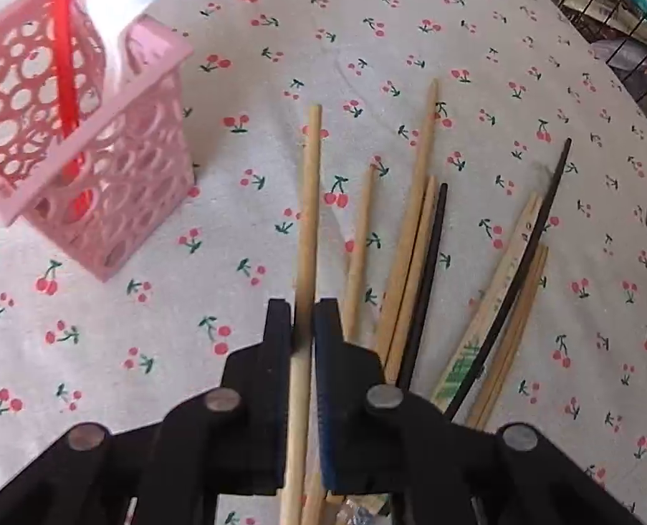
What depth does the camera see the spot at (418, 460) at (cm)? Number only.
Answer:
6.6
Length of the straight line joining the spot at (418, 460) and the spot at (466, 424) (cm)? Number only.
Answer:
14.2
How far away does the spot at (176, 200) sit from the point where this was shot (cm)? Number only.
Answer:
19.7
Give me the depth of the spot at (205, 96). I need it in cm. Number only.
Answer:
22.1
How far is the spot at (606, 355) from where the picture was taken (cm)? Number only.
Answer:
21.0
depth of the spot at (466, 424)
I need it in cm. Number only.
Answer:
19.0
